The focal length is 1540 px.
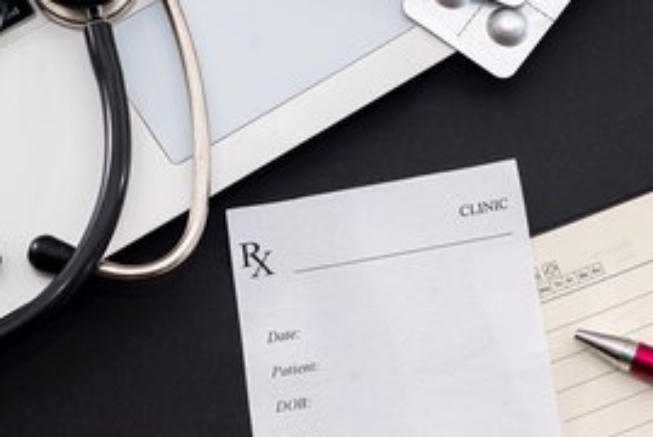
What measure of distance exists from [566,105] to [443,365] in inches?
5.4

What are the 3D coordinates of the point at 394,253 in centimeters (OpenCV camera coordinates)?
(3, 2, 69)

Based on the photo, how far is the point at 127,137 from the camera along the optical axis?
0.65m

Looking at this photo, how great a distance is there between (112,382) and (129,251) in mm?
58

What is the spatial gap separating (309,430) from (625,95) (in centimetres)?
21

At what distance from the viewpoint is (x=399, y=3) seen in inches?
27.7

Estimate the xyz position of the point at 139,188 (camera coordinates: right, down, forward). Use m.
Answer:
(-0.08, -0.01, 0.67)

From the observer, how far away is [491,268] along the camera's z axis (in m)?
0.69

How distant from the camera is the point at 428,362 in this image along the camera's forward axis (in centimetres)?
67

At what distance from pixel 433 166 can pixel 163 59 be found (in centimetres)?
13

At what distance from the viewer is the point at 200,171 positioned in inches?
26.0

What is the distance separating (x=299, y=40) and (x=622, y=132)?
0.16 metres

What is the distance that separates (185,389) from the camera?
2.23 feet

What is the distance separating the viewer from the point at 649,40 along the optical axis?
72 cm

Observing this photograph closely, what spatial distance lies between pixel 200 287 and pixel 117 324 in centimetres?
4

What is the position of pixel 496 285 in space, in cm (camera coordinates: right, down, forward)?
(8, 3, 68)

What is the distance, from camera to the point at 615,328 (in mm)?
677

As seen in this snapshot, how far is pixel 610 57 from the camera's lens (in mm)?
717
